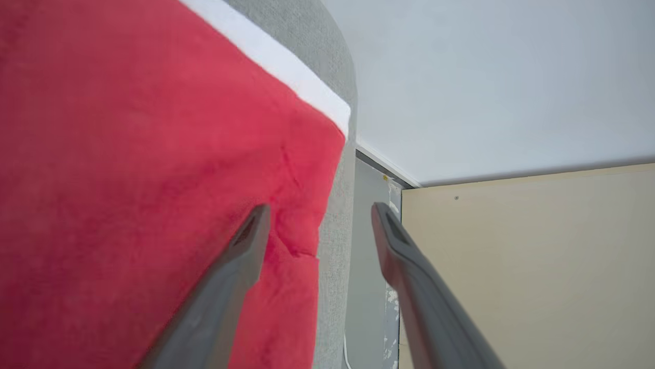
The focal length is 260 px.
(1) Say the depth of the spot at (x=387, y=74).
Solution: Estimated at 46.6 cm.
(2) Say the depth of the spot at (x=389, y=145).
Solution: Estimated at 69.3 cm.
(3) Say the depth of the spot at (x=432, y=36).
Solution: Estimated at 38.7 cm.
(4) Say the depth of the spot at (x=321, y=48).
Solution: Estimated at 20.3 cm.
(5) Say the depth of the spot at (x=491, y=24).
Solution: Estimated at 35.8 cm.
